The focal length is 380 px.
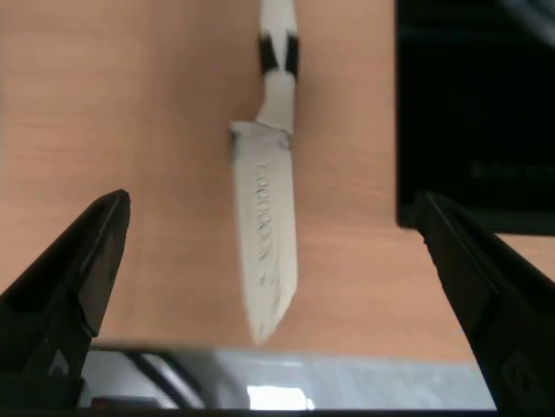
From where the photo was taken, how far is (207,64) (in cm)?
31.5

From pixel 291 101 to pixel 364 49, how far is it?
8.4 cm

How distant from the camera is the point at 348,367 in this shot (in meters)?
0.28

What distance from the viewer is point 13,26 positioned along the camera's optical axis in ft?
1.01

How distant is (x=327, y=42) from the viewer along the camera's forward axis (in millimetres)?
324

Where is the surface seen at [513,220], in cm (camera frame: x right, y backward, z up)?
(18.3, -30.7, -0.9)

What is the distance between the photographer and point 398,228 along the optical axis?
0.30m

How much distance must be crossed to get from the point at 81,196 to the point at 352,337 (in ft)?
0.77

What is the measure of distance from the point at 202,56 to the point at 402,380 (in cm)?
30.1

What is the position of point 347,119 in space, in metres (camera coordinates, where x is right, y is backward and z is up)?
(0.056, -0.312, 0.072)

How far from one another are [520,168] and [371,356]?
190 millimetres

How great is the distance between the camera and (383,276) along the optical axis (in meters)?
0.29

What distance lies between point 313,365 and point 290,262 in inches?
3.03

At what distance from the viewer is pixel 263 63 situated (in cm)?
30.5

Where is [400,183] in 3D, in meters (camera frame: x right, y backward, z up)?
(0.095, -0.304, 0.020)

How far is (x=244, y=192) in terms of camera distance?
0.938 ft

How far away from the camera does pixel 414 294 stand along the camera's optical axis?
292 millimetres

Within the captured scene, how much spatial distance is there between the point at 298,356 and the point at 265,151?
15.4 cm
